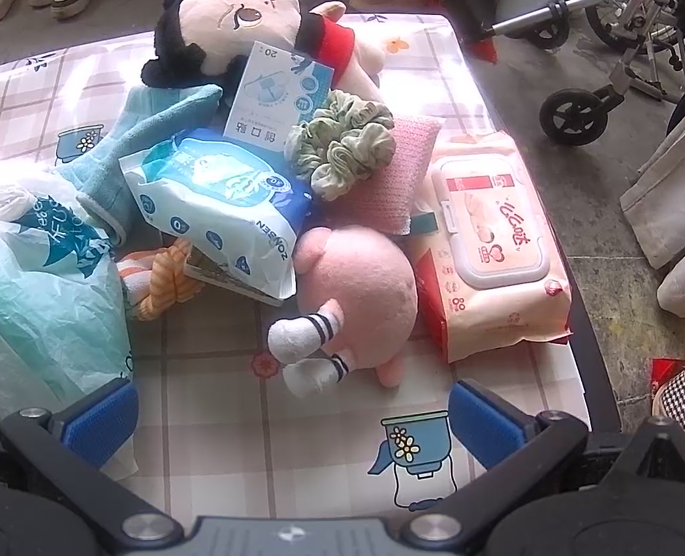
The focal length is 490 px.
Camera distance of the surface at (632, 224)?

97.1 cm

What is the Euclidean distance between the checked tablecloth seen at (220, 395) and the surface at (19, 146)?

34.7 cm

Camera distance of the checked tablecloth seen at (220, 395)?

35.9 cm

What's the range from the camera to the surface at (673, 316)?

91.1 cm

Check if the surface at (225, 364) is closer to camera than the surface at (127, 366).

no

am i right that the surface at (16, 202) is further from camera than the surface at (390, 151)

no

